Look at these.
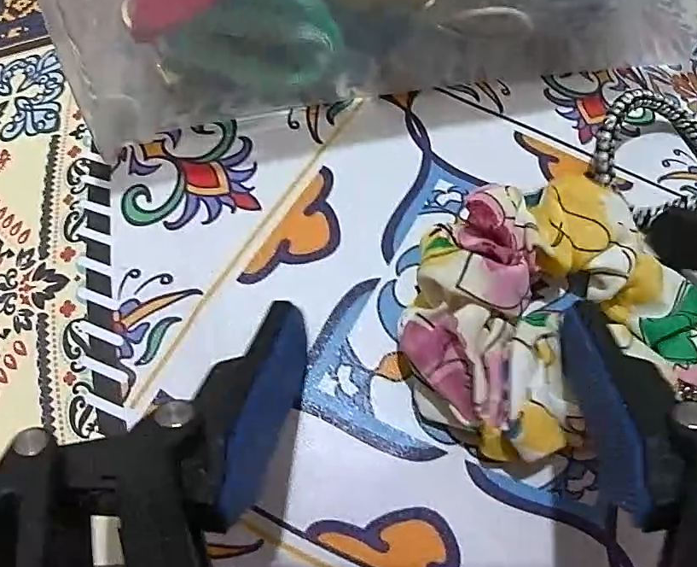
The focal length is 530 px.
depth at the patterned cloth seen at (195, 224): 14.8 centimeters
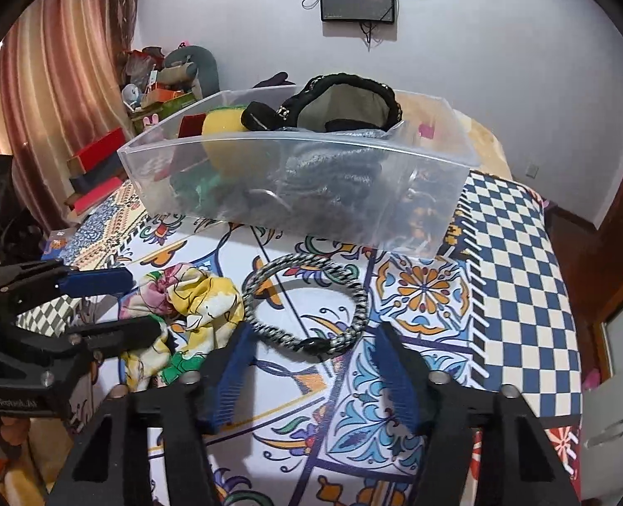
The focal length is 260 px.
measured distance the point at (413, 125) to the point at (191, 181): 21.3 centimeters
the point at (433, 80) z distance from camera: 109.8 centimeters
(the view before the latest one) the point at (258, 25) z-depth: 13.1 centimeters
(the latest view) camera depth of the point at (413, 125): 22.4 centimeters
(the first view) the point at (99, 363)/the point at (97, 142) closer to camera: the point at (99, 363)
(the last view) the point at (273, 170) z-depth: 13.9 centimeters
